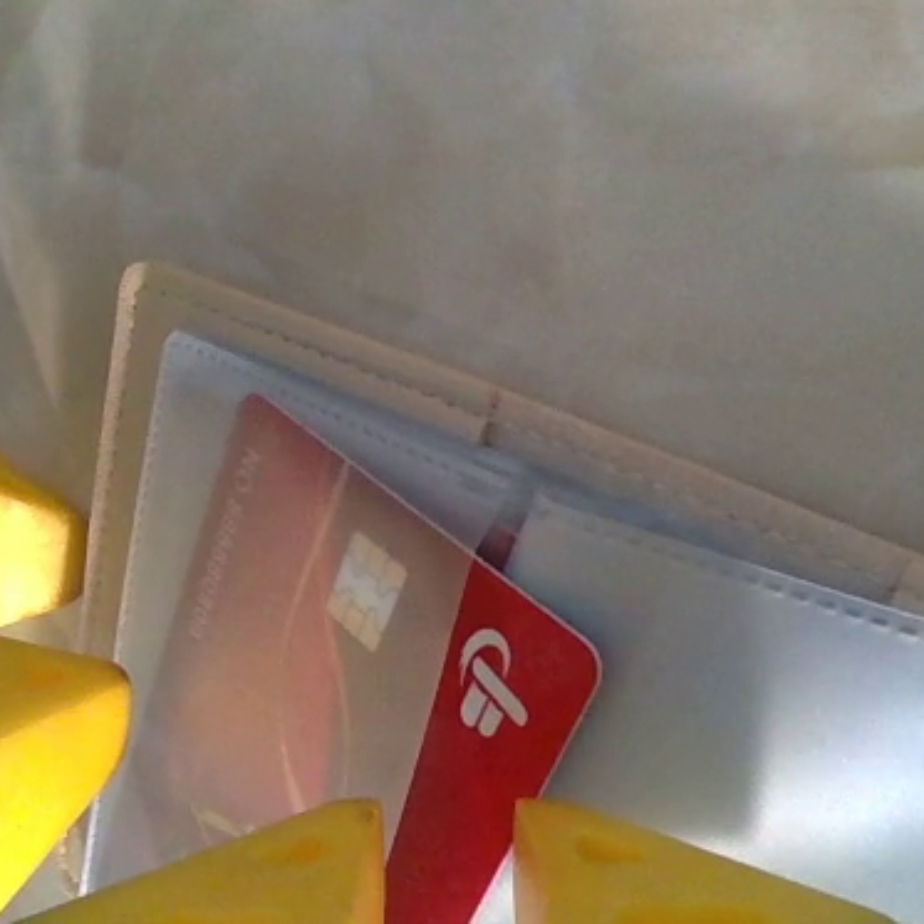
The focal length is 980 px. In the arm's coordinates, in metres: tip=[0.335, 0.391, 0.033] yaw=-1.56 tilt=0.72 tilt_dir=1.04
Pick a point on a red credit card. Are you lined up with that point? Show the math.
Red credit card: pixel (395, 620)
Going straight down, the gripper lands at: (489, 822)
Error right in the picture ≈ -0.016 m
Error up in the picture ≈ 0.018 m
Picture right, in the arm's axes = (cos(yaw), sin(yaw)) = (cos(-1.56), sin(-1.56)) = (0.011, -1.000)
Picture up, in the arm's axes = (-sin(yaw), cos(yaw)) = (1.000, 0.011)
Move = error right × picture right + error up × picture up = -0.016 × (0.011, -1.000) + 0.018 × (1.000, 0.011) = (0.018, 0.016) m
New position = tip + move = (0.335, 0.391) + (0.018, 0.016) = (0.353, 0.407) m
Length of the move = √(0.018² + 0.016²) = 0.024 m
Lined up (within 0.02 m)? 0.024 ≥ 0.02, so no
